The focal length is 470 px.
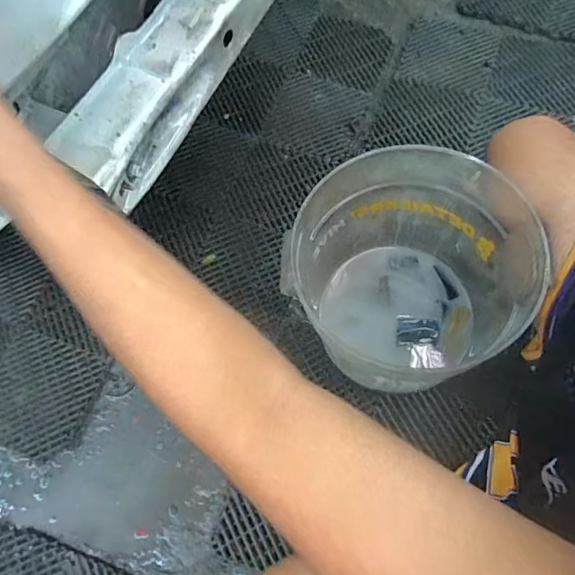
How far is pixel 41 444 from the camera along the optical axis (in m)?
0.82

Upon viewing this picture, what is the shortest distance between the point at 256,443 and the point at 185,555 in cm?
61.8

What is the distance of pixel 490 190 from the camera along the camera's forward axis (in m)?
0.63

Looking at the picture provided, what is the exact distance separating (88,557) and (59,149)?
639 mm

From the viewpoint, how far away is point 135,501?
2.574 feet

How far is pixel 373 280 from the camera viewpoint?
0.82m

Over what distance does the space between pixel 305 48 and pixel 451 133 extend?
39.6 cm

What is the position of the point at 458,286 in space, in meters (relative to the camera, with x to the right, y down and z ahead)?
(0.296, -0.002, 0.818)

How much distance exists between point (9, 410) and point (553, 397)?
92.3 centimetres

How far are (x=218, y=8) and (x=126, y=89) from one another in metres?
0.14

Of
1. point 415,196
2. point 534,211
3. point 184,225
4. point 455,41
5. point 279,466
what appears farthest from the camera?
point 455,41

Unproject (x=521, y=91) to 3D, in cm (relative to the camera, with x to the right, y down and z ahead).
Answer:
(49.9, -41.8, 100.8)

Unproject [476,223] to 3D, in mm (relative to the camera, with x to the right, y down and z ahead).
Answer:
(276, -93, 692)

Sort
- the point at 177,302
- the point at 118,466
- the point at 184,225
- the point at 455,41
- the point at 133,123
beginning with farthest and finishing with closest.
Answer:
the point at 455,41 → the point at 184,225 → the point at 118,466 → the point at 133,123 → the point at 177,302

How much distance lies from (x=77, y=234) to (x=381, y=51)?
1.01 meters

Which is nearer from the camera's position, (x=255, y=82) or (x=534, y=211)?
(x=534, y=211)

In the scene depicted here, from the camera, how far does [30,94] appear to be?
527 mm

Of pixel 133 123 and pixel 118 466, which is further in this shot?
pixel 118 466

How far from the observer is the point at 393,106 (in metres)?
1.03

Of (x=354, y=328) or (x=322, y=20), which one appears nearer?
(x=354, y=328)

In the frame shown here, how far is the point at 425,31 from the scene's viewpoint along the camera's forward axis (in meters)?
1.07

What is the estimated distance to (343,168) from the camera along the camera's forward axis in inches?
25.73

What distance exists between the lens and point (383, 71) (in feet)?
3.50
